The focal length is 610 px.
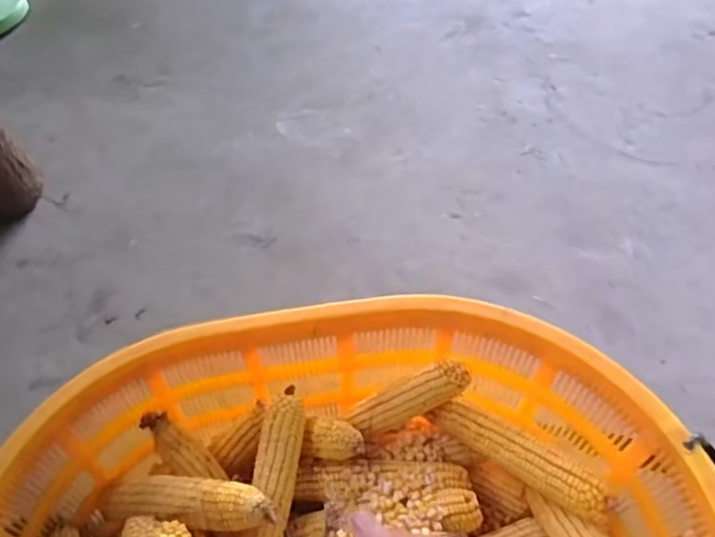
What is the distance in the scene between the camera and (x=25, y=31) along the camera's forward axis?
1.790 meters

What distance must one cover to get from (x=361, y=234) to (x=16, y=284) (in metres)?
0.658

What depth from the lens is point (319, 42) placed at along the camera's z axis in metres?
1.671

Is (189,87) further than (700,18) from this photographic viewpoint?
No

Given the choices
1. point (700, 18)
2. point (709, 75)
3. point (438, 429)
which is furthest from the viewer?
point (700, 18)

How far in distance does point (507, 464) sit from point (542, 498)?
0.175 ft

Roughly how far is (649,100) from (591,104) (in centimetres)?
12.0

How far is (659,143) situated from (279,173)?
2.591 ft

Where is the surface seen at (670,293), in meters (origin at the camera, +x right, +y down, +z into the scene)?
(0.516, 0.042, 1.081)

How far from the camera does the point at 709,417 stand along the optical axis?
939 mm

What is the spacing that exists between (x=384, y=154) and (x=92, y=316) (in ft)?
2.259

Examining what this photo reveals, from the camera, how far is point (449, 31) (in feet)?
5.487

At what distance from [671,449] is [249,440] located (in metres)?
0.418

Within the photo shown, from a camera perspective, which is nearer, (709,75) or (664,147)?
(664,147)

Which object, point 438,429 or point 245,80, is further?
point 245,80

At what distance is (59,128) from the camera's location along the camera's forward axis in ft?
4.549

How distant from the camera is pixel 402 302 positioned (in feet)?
2.128

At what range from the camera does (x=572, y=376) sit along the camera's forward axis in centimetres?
62.1

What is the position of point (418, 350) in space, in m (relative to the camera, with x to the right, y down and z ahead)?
(0.066, 0.091, 0.685)

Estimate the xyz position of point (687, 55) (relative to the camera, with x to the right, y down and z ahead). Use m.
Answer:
(0.782, -0.510, 1.564)

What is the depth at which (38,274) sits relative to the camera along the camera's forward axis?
43.60 inches

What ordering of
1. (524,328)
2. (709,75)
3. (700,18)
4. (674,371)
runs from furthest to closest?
(700,18) → (709,75) → (674,371) → (524,328)

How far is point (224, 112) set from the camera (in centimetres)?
144.7
